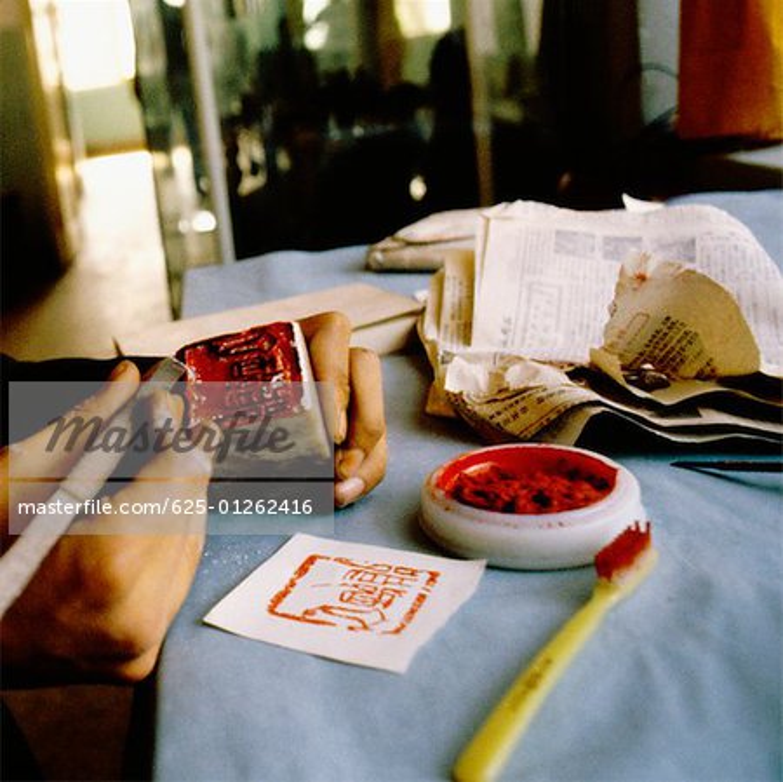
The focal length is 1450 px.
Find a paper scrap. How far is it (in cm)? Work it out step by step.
Location: (347, 599)
Opposite edges: (207, 613), (472, 593)
Size in the image = √((472 - 207)² + (613 - 593)²) = 266 px
True size ≈ 9.5 cm
Distance = focal length × true size / size in the image = 1450 × 9.5 / 266 = 51.8 cm
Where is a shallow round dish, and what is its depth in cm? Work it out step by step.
Location: (529, 528)
Opposite edges: (421, 512), (642, 507)
Size in the image = √((642 - 421)² + (512 - 507)²) = 221 px
True size ≈ 8.1 cm
Distance = focal length × true size / size in the image = 1450 × 8.1 / 221 = 53.1 cm
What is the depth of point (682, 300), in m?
0.666
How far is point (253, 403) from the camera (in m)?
0.567
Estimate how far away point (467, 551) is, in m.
0.536
